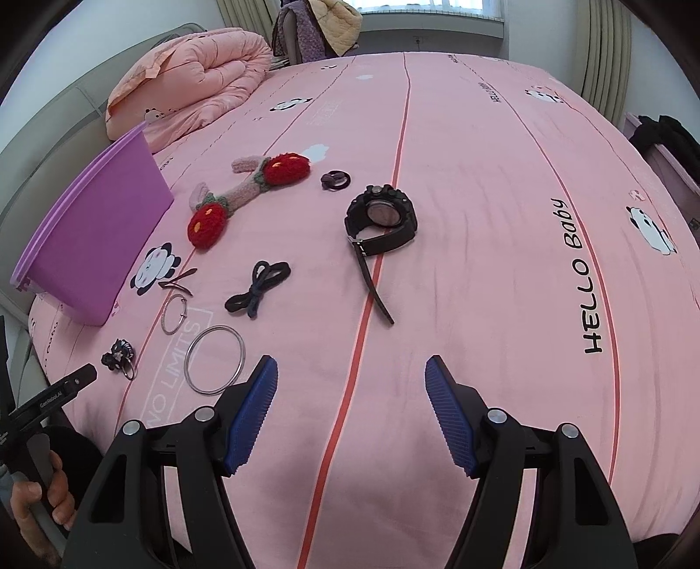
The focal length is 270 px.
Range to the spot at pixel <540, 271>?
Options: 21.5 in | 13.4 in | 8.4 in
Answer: 8.4 in
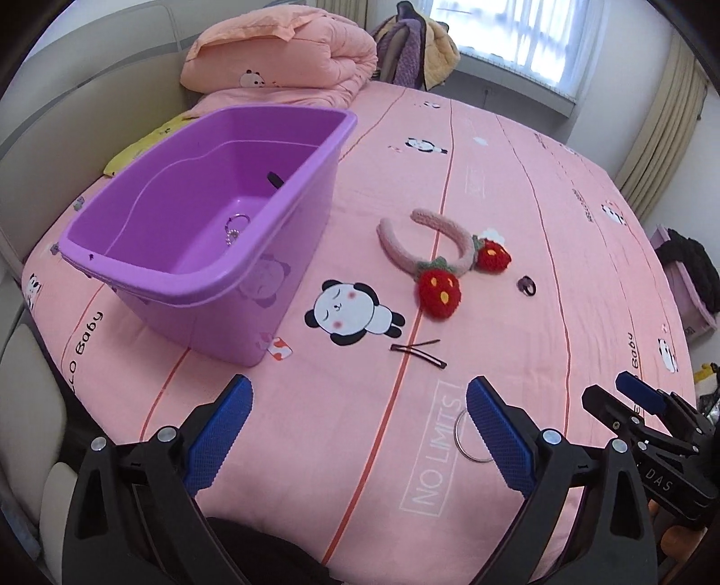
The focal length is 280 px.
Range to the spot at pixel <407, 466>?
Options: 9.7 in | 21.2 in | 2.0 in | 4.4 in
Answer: 9.7 in
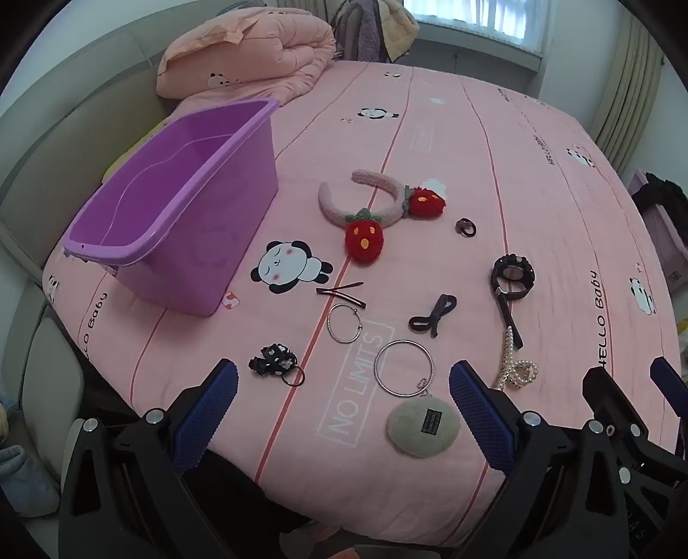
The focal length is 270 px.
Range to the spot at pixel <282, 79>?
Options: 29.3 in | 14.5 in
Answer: 29.3 in
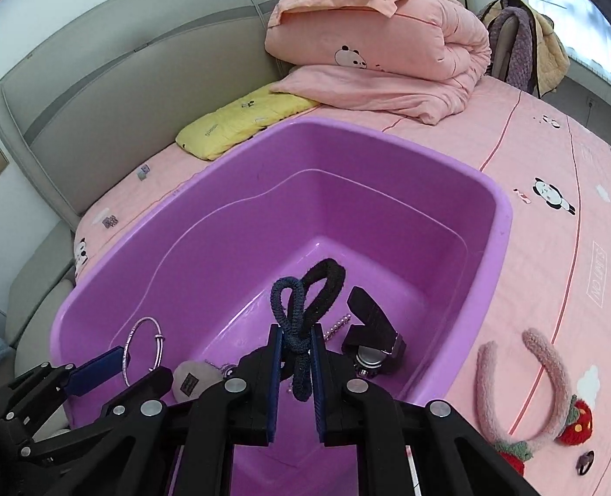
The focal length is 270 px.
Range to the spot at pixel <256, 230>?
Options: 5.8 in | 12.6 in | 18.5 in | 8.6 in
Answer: 12.6 in
